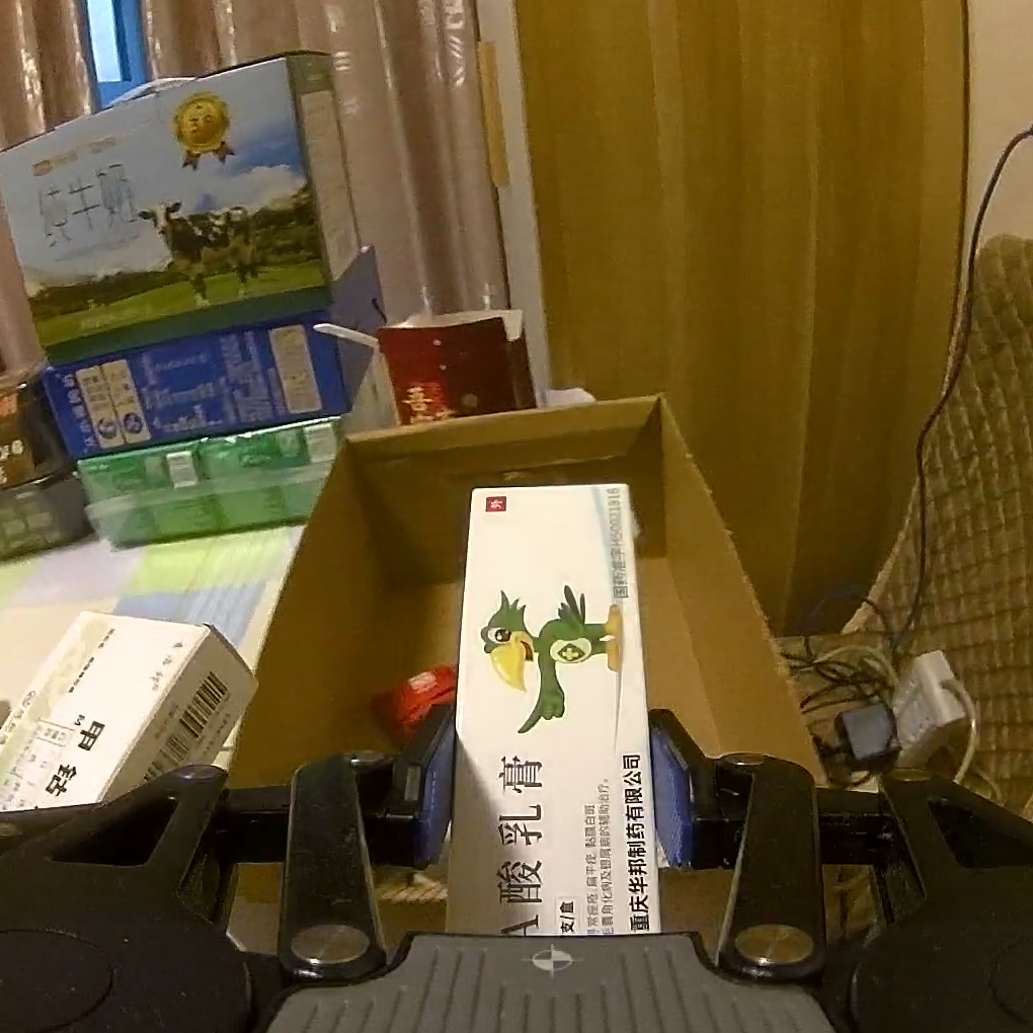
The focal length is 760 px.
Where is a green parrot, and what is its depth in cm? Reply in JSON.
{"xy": [566, 641], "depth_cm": 14.5}
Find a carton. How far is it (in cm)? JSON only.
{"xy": [201, 193], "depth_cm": 47.6}
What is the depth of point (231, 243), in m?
0.503
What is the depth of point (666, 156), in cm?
68.7
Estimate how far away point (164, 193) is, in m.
0.472
